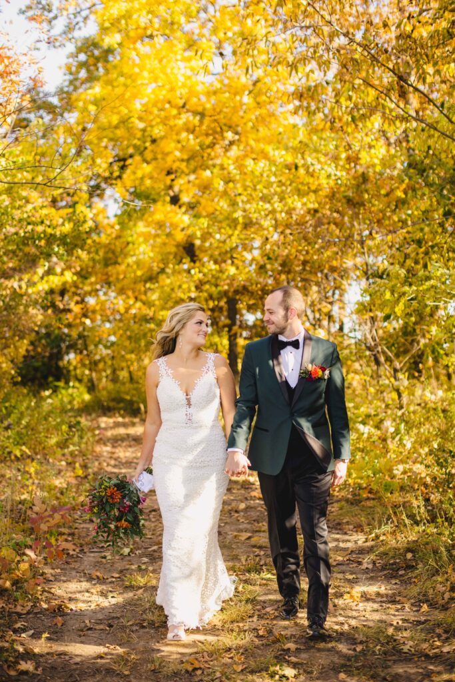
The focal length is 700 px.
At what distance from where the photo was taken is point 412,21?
6008 mm

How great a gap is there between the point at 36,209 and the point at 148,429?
675 cm

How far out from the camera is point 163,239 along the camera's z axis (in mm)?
13688

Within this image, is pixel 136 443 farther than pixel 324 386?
Yes

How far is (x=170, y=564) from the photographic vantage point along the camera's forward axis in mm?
4836

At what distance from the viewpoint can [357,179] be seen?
890 centimetres

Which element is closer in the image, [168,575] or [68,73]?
[168,575]

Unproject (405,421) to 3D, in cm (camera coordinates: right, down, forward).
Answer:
(193, 88, 759)

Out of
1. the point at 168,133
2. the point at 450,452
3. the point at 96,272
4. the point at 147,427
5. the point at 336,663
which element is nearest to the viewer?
the point at 336,663

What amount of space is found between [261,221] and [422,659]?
276 inches

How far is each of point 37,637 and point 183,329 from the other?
237 centimetres

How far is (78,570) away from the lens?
21.3 ft

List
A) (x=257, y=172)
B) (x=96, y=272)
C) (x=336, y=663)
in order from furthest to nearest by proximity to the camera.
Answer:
(x=96, y=272)
(x=257, y=172)
(x=336, y=663)

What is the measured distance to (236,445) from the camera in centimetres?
464

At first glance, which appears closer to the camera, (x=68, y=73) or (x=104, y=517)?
(x=104, y=517)

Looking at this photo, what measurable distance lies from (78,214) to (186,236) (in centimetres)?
226

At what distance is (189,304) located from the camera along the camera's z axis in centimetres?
520

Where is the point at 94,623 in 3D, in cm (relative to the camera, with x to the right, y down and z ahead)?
(-99, 209, 517)

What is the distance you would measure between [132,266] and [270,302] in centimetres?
1067

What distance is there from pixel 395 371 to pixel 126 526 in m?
5.00

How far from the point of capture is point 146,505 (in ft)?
29.9

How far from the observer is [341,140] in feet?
30.6

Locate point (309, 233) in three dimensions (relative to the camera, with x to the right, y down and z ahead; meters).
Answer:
(1.08, -1.42, 9.20)
